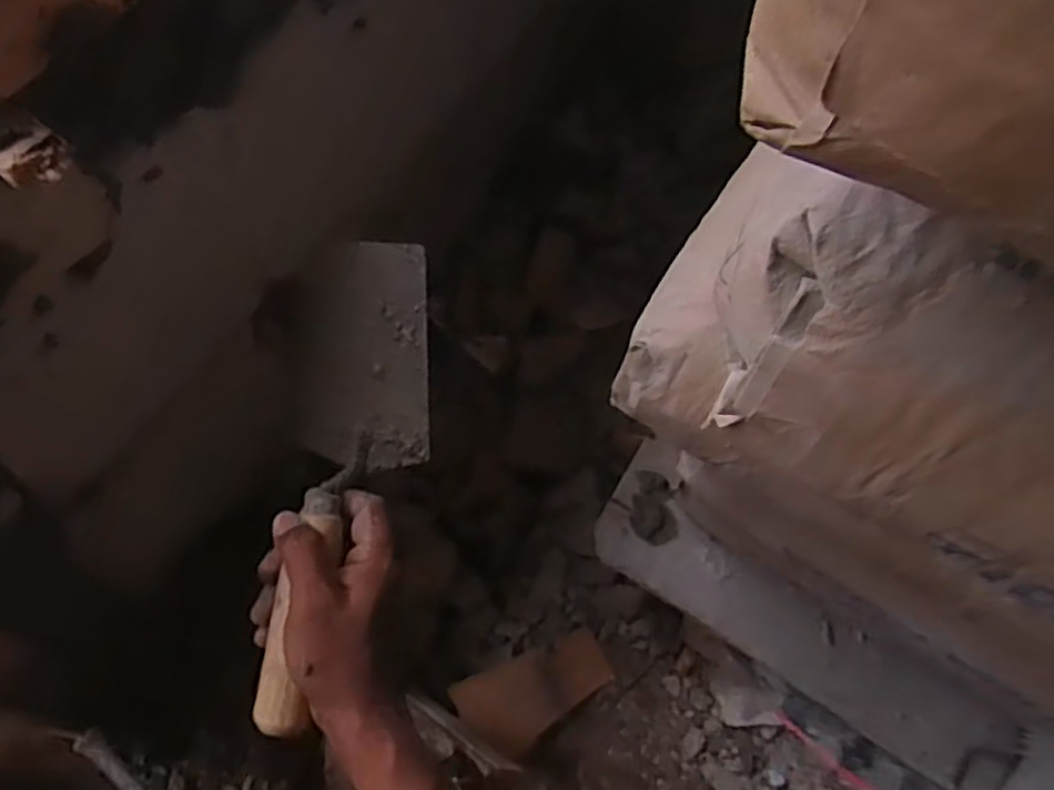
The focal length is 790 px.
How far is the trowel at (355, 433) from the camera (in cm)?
48.8
